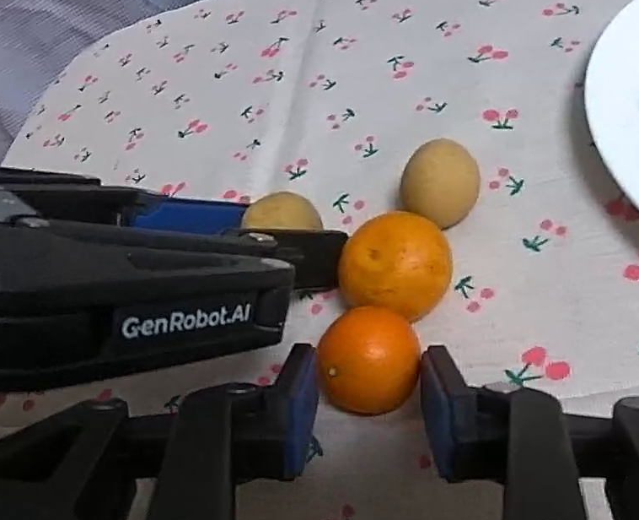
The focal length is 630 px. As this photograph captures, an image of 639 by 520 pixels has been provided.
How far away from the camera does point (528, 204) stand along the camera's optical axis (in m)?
0.205

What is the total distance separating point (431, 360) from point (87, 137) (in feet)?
0.979

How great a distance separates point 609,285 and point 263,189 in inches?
5.77

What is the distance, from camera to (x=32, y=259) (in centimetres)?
10.7

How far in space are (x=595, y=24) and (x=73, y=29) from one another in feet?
1.843

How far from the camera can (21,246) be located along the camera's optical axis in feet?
0.366

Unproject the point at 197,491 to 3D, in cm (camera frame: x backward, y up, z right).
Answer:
(-7.0, -2.7, -1.5)

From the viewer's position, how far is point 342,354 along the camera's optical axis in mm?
147

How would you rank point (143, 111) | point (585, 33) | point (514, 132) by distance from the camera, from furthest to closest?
point (143, 111) > point (585, 33) > point (514, 132)

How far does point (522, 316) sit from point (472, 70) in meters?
0.129

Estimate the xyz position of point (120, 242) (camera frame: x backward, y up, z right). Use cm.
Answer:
(-13.8, 0.3, -4.5)

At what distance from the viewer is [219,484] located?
7.2 cm

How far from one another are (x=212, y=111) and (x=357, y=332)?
0.689 ft

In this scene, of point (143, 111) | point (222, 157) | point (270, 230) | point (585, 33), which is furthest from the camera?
point (143, 111)

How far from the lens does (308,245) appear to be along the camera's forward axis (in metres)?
0.192

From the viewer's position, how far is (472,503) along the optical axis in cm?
14.9

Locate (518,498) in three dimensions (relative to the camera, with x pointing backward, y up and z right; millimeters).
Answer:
(-67, -28, 22)

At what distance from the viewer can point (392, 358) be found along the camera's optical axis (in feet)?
0.476

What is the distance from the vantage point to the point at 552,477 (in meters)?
0.070

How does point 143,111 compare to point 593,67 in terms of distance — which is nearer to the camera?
point 593,67

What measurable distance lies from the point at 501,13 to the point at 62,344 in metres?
0.261

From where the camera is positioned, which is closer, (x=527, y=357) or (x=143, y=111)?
(x=527, y=357)
